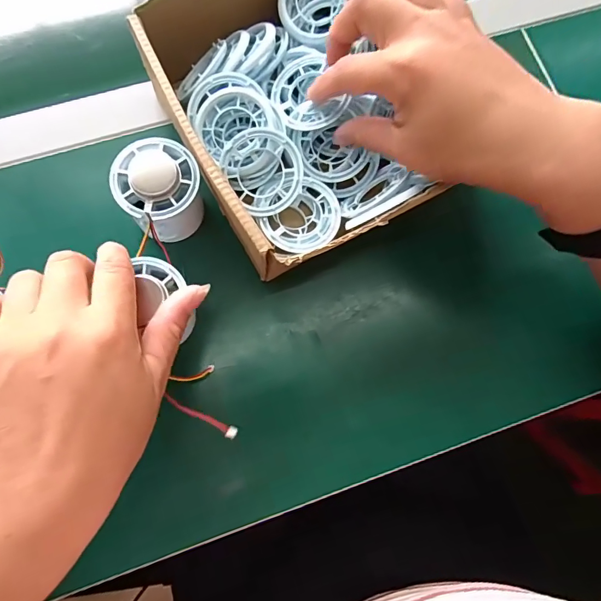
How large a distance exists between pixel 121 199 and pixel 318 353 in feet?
0.554

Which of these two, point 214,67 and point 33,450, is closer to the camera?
point 33,450

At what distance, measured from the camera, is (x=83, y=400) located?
170 mm

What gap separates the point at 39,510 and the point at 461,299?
0.309 m

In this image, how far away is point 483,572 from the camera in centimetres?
46.1

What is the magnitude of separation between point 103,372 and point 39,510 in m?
0.059

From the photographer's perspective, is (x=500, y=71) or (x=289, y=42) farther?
(x=289, y=42)

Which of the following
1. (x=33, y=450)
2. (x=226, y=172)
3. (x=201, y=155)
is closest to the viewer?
(x=33, y=450)

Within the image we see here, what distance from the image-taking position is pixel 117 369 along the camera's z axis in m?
0.178

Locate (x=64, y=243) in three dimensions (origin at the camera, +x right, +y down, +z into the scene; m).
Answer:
(-0.387, -0.094, 0.631)

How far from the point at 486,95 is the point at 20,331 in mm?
248

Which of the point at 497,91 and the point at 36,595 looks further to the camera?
the point at 497,91

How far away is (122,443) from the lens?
0.186 metres

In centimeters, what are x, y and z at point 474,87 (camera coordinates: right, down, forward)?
(8.4, -10.5, 20.7)

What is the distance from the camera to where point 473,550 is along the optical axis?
0.472m

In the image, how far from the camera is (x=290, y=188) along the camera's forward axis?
11.15 inches

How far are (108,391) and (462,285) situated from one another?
0.894ft

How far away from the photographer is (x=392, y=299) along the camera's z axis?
31.1cm

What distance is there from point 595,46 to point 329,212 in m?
0.299

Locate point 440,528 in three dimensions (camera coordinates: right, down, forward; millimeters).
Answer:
(157, 260, 486)

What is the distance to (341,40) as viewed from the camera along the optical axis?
25.3cm

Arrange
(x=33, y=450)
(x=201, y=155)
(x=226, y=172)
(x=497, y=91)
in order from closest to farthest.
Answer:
(x=33, y=450) → (x=497, y=91) → (x=201, y=155) → (x=226, y=172)

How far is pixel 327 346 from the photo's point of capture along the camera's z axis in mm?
300
